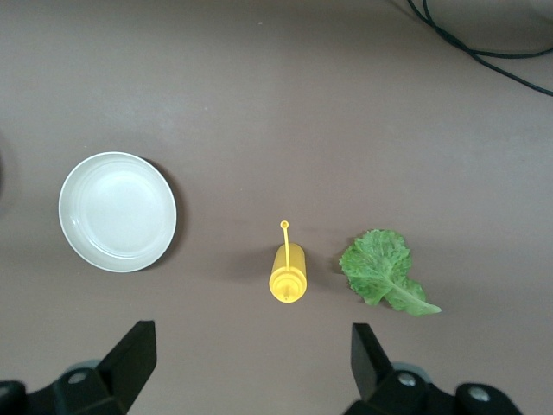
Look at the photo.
- If the gripper visits the lettuce leaf located at column 375, row 264 and then comes home, is the homeward part of the trip rightward as seen from the wrist camera? Format: JSON
- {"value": "no"}
- If the lettuce leaf located at column 375, row 264 had been mistakenly moved to exactly where the yellow squeeze bottle located at column 289, row 280 is, which way would it need to go back in the image, left or right? Format: JSON
- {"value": "right"}
